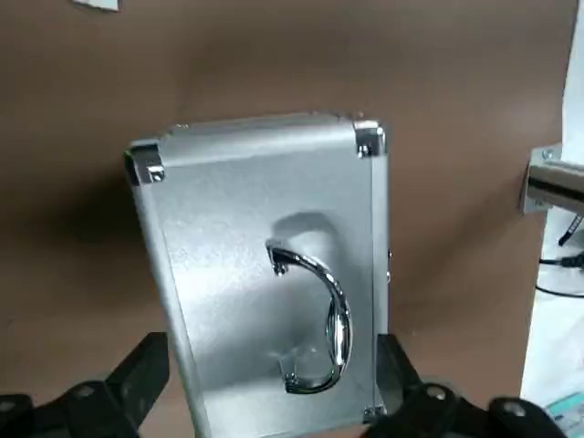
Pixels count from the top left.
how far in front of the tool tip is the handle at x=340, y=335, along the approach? approximately 7.2 centimeters
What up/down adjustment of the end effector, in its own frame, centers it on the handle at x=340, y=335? down by 3.1 centimeters
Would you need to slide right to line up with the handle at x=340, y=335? yes
